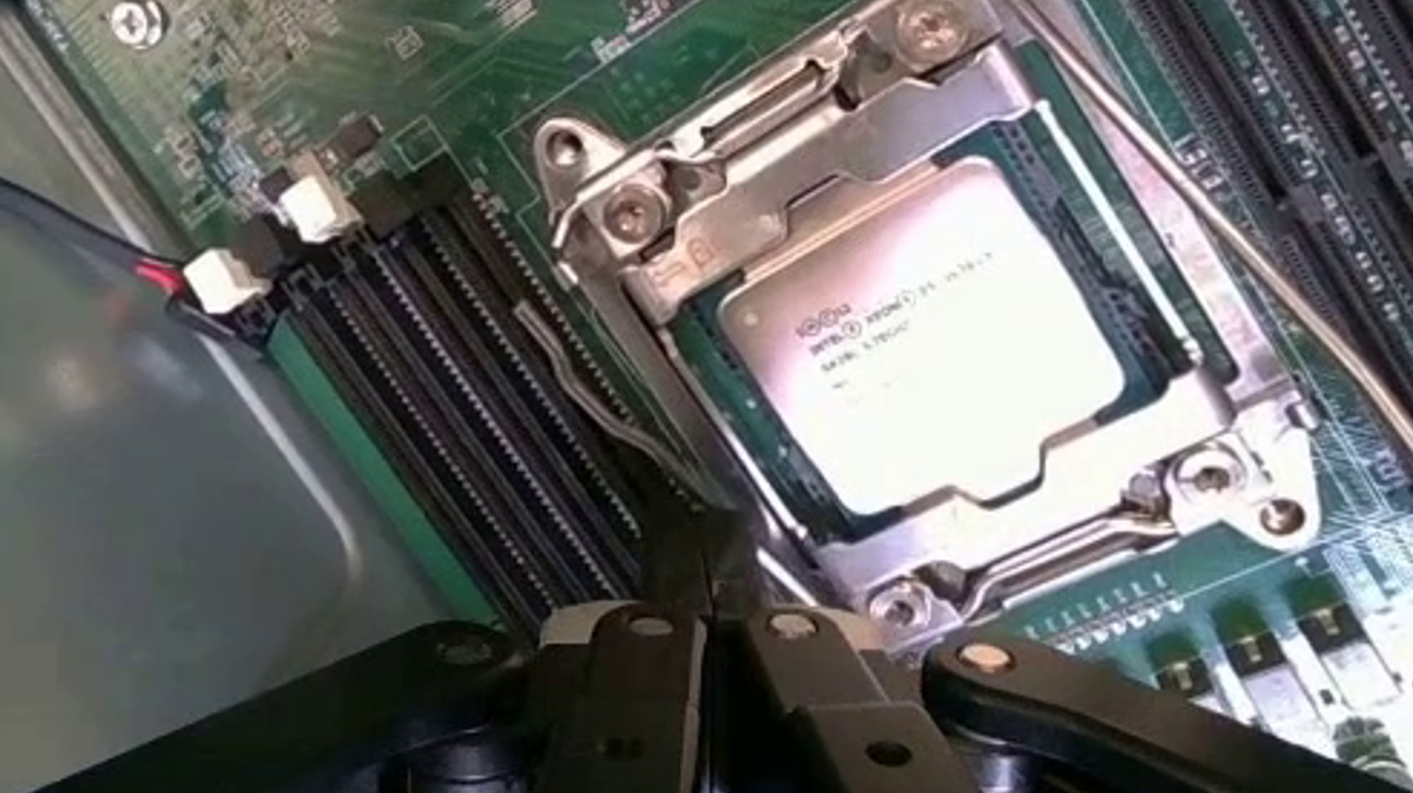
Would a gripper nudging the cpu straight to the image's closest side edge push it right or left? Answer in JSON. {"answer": "right"}
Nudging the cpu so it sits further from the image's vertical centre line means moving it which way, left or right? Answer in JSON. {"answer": "right"}
